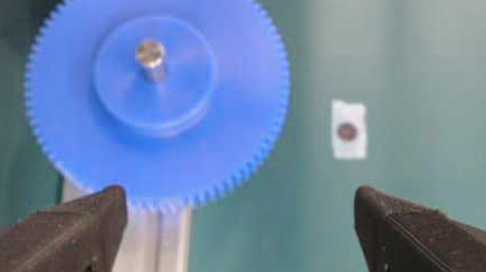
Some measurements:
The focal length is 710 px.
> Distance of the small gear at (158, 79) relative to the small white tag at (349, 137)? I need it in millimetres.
approximately 124 mm
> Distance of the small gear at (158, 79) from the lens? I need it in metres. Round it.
approximately 0.33 m
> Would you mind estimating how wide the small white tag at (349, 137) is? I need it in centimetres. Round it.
approximately 2 cm
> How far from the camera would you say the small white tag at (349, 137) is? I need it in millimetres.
approximately 405 mm
